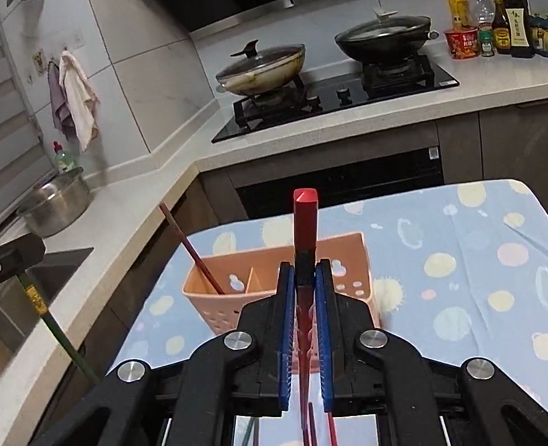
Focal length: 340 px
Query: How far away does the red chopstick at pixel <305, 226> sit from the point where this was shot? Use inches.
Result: Somewhere near 4 in.
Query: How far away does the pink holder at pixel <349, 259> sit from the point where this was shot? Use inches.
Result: Somewhere near 14 in.
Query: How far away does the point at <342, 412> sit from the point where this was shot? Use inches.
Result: Somewhere near 3 in.
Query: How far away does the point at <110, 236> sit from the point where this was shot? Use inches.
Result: Somewhere near 29 in.
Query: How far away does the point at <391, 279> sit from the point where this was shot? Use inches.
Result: Somewhere near 18 in.
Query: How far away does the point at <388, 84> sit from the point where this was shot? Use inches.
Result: Somewhere near 37 in.
